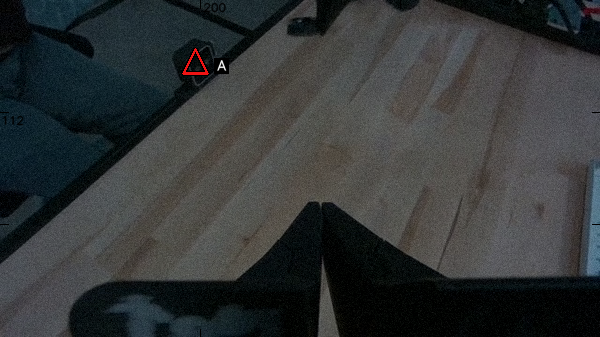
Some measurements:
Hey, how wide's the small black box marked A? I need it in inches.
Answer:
~2.1 inches
